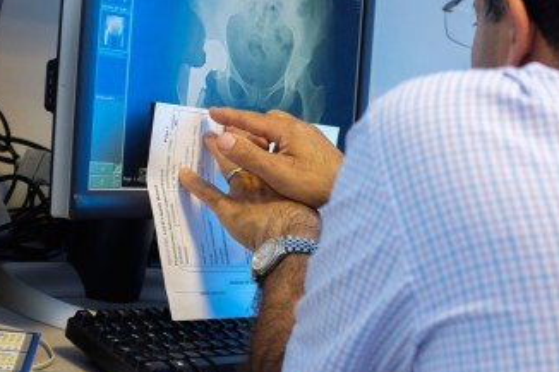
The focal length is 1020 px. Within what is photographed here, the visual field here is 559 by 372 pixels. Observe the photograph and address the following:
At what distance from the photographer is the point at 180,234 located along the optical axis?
3.56 ft

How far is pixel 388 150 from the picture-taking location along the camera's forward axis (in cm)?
70

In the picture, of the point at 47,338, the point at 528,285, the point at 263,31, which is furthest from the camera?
the point at 263,31

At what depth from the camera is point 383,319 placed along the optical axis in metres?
0.69

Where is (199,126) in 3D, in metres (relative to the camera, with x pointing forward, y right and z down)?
(1.13, -0.09, -0.07)

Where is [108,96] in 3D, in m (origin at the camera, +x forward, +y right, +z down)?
(1.09, -0.18, -0.09)

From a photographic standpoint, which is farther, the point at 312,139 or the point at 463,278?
the point at 312,139

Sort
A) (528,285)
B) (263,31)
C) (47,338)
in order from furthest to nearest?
1. (263,31)
2. (47,338)
3. (528,285)

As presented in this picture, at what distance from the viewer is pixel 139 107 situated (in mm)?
1116

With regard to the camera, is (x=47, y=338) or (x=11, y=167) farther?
(x=11, y=167)

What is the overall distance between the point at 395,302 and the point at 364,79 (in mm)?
713

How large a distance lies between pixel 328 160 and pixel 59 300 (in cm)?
33

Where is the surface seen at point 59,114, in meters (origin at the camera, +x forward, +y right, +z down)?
(1.06, -0.22, -0.07)

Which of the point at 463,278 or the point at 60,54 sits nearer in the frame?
the point at 463,278

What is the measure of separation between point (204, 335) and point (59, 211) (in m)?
0.20

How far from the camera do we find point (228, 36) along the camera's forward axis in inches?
47.2

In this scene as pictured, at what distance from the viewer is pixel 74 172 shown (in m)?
1.07

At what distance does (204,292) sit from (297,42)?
0.36 meters

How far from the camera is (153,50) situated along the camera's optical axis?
1123mm

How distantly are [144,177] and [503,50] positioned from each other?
433 millimetres

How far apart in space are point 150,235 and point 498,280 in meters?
0.65

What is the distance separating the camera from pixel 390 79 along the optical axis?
1.64 metres

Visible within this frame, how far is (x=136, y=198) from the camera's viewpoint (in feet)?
3.68
